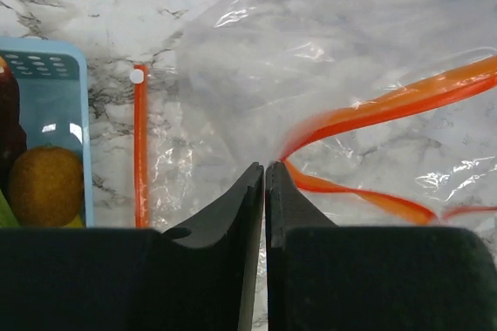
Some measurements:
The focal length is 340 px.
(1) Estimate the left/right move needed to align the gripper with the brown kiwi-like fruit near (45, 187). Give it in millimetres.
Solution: 166 mm to the left
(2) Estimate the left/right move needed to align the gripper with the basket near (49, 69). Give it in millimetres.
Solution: 202 mm to the left
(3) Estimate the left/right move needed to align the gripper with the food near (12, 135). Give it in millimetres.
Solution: 200 mm to the left
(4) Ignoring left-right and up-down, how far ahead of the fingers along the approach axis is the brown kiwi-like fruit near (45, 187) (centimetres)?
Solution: 4.5 cm
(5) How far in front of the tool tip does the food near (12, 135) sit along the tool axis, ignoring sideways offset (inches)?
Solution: 3.2 in
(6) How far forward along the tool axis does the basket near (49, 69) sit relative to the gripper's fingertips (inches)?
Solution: 6.1 in
